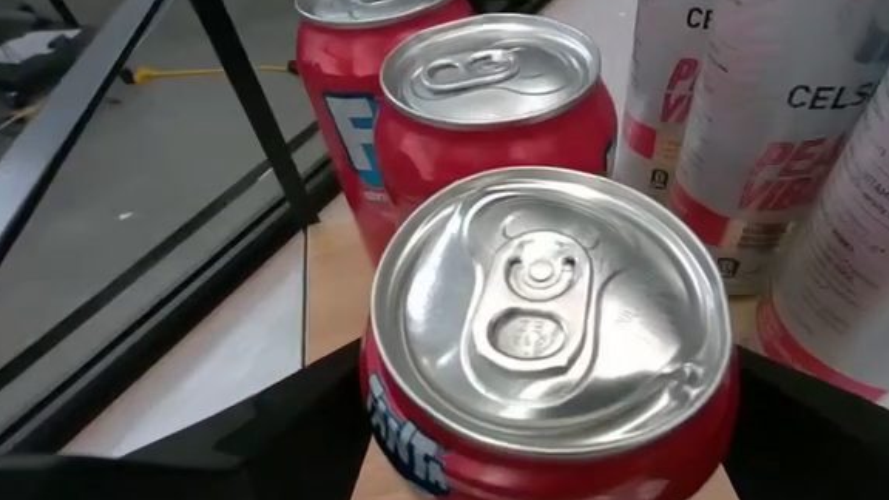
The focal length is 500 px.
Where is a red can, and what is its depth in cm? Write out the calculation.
Pixel: (548, 371)
Edge pixels: (365, 354), (735, 354)
Apparent size = 735 − 365 = 370 px
Real size ≈ 5.4 cm
Distance from the camera = focal length × real size ÷ apparent size = 500 × 5.4 ÷ 370 = 7.3 cm
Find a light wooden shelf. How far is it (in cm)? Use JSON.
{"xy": [332, 301], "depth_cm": 23.4}
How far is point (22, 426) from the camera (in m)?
0.235
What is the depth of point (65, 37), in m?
2.377
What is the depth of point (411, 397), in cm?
6.8
